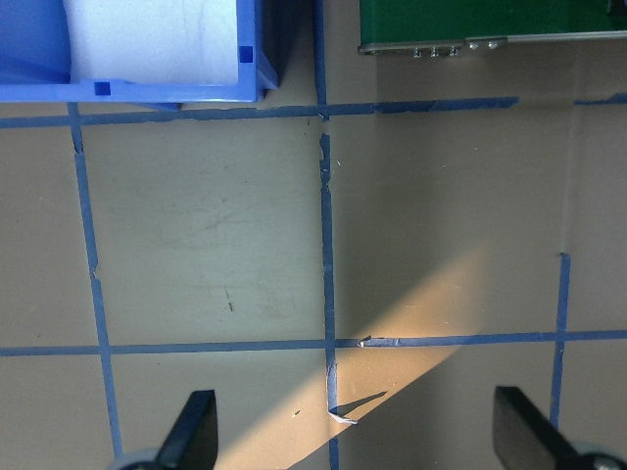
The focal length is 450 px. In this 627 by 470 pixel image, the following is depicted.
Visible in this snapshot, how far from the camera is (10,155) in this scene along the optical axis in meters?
0.446

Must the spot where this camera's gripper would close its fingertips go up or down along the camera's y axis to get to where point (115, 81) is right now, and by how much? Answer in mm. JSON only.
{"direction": "up", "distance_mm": 159}

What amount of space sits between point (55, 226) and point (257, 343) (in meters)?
0.238

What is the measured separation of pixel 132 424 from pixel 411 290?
1.122ft

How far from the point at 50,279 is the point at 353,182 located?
0.329 m

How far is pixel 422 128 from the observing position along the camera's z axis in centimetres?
43.6

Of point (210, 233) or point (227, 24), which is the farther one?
point (210, 233)

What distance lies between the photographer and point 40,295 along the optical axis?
1.560ft

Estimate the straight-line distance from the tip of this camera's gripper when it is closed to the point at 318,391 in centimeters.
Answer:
35.1

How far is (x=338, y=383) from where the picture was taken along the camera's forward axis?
0.491m

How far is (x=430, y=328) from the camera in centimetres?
47.7

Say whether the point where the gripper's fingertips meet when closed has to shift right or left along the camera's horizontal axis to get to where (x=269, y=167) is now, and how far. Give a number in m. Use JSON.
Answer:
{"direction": "left", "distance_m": 0.058}

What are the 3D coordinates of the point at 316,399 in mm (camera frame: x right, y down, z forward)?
(1, 178, 496)

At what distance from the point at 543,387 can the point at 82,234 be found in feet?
1.672

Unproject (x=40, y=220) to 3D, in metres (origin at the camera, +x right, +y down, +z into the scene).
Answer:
(-0.279, -0.016, 0.459)

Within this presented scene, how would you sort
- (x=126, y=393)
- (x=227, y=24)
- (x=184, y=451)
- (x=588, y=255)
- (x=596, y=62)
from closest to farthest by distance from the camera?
(x=184, y=451)
(x=227, y=24)
(x=596, y=62)
(x=588, y=255)
(x=126, y=393)

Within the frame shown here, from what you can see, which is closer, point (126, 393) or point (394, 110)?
point (394, 110)

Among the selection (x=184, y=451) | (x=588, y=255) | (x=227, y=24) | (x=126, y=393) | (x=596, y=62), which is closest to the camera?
(x=184, y=451)

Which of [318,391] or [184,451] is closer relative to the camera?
[184,451]

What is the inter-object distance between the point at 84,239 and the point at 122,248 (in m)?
0.039

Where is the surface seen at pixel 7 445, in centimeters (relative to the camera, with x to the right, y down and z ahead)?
(-35.2, 23.7, 51.4)

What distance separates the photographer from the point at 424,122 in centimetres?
43.4

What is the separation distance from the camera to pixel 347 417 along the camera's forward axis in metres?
0.500

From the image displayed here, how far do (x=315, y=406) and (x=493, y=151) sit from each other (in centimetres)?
32.4

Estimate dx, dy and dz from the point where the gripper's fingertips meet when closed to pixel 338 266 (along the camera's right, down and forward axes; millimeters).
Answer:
(10, -27, 305)

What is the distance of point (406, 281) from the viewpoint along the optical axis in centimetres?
46.7

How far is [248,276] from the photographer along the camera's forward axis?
469 mm
